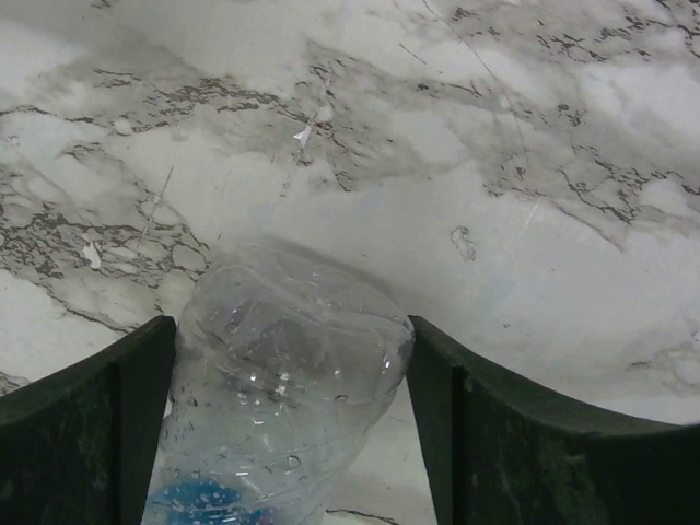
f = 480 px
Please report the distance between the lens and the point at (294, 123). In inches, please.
6 in
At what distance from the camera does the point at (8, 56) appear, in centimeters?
14 cm
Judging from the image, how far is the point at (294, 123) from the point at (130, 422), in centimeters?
10 cm
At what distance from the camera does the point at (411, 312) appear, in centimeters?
16 cm
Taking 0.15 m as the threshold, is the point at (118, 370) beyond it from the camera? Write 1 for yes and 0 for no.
0
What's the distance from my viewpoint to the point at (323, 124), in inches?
6 in
